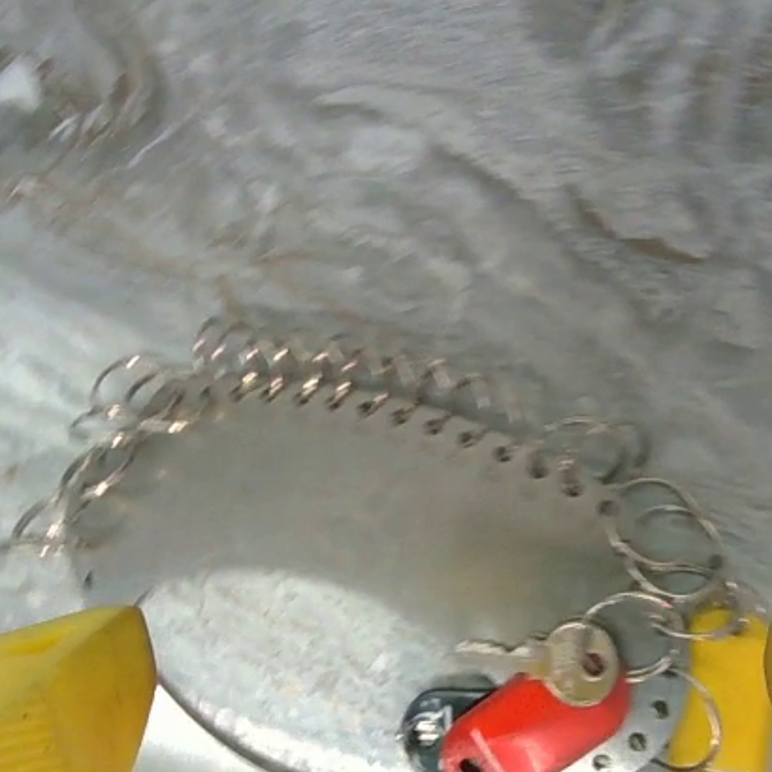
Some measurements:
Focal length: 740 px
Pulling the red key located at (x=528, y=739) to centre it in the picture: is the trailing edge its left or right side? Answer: right
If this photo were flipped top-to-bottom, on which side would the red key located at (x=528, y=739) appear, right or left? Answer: right
